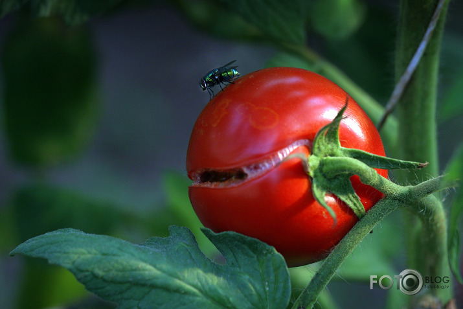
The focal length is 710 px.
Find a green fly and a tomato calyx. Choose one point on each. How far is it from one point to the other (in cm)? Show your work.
Green fly: at (219, 77), depth: about 18.3 cm
Tomato calyx: at (344, 166), depth: about 15.5 cm
Difference across the image: about 3.5 cm
Depth difference = 18.3 - 15.5 = 2.8 cm
Straight-line distance = sqrt(difference across the image^2 + depth difference^2) = sqrt(3.5^2 + 2.8^2) = 4.5 cm
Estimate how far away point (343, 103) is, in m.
0.164
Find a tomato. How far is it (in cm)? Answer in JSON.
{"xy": [262, 166], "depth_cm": 15.8}
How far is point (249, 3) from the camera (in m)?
0.224
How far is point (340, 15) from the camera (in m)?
0.259
